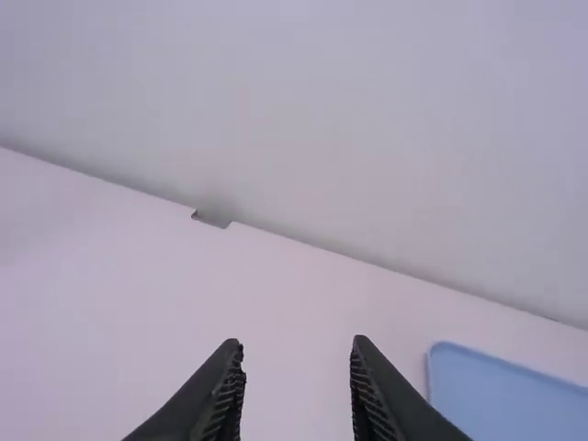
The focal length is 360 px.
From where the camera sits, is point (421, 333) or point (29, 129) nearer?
point (421, 333)

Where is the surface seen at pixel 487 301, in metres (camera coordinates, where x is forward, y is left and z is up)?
(0.576, -0.309, -0.124)

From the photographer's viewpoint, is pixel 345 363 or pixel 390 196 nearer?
pixel 345 363

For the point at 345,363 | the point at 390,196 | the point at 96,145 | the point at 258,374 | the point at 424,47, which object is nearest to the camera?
the point at 258,374

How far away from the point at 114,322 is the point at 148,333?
0.135ft

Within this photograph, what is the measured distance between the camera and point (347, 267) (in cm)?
57.5

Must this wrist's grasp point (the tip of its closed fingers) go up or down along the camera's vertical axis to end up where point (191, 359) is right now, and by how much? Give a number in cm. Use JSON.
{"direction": "down", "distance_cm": 10.8}

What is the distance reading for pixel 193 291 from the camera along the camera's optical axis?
18.27 inches

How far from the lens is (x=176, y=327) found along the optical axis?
0.412m

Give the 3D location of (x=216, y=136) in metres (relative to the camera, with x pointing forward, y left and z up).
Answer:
(0.582, 0.127, 0.143)

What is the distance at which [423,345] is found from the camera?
466 mm

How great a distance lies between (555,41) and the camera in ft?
1.386

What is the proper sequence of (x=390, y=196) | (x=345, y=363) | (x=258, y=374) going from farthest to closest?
(x=390, y=196) → (x=345, y=363) → (x=258, y=374)

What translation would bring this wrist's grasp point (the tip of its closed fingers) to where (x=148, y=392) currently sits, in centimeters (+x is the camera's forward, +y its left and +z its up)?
(24.7, 14.1, -12.6)

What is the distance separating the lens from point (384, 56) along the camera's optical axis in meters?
0.472

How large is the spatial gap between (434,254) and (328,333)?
0.244 metres

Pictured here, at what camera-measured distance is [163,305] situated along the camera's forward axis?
434mm

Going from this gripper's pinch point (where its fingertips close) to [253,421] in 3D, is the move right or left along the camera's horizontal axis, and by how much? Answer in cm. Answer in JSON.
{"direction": "left", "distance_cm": 4.1}

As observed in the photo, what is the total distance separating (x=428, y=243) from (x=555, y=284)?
0.667 feet

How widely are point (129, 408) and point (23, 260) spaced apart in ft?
0.839

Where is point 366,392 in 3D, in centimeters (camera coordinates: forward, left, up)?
(7.8, -1.5, -3.7)

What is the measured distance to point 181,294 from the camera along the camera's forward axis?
455 mm

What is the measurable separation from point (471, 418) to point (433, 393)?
45mm

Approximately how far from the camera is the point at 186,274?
48.8 cm

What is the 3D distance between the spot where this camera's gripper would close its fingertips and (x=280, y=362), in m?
0.329

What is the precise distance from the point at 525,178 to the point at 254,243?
0.405 metres

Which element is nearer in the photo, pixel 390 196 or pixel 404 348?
pixel 404 348
